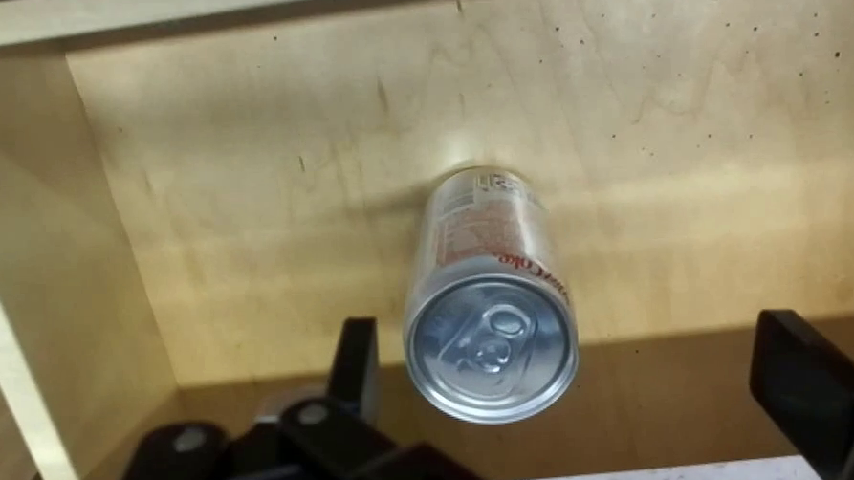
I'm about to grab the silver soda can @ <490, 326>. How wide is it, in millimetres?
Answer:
about 48 millimetres
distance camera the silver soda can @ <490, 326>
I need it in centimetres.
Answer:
about 21.4 centimetres
